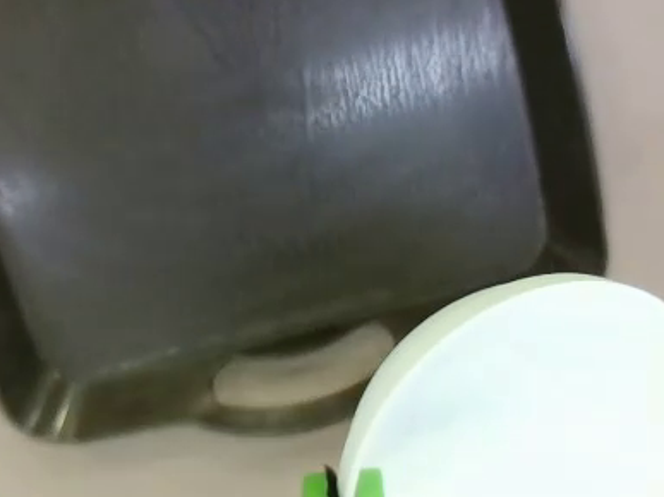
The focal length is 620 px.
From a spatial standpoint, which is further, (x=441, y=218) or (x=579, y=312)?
(x=441, y=218)

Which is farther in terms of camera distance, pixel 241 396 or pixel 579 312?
pixel 241 396

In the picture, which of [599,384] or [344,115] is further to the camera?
[344,115]

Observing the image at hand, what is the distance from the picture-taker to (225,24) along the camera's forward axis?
241 mm

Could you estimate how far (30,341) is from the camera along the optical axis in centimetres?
26.5

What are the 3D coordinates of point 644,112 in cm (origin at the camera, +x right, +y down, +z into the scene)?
(15.9, -7.0, 28.5)

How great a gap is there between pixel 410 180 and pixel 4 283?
18.9 centimetres

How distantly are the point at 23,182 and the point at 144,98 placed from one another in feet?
0.216

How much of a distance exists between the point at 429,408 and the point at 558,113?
17.8cm

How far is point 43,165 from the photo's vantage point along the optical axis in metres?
0.246

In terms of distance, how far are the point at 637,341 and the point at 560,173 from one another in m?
0.151

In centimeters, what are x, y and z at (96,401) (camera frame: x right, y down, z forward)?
(-11.1, 7.2, 27.4)

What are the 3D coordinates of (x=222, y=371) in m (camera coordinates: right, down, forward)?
(-0.050, 0.055, 0.275)

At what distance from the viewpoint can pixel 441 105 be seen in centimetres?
26.3

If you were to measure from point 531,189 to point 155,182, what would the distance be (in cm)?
17.0

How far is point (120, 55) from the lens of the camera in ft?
0.785

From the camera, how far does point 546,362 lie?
0.139 m

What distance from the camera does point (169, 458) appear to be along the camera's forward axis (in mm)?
289

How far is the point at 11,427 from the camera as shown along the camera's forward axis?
0.912ft

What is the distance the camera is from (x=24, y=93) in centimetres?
23.8
